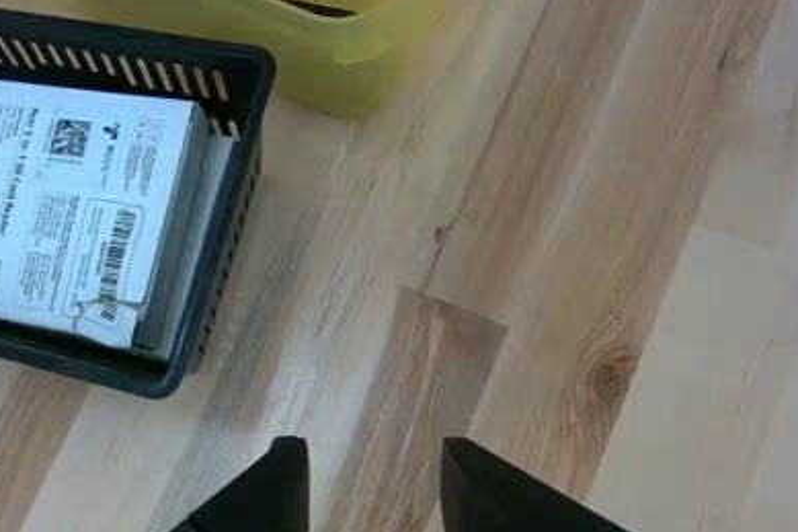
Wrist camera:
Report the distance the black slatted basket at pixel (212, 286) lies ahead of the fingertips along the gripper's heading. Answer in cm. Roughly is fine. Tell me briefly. About 10 cm.
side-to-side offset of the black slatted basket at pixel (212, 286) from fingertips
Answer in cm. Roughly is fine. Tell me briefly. It comes to 4 cm left.
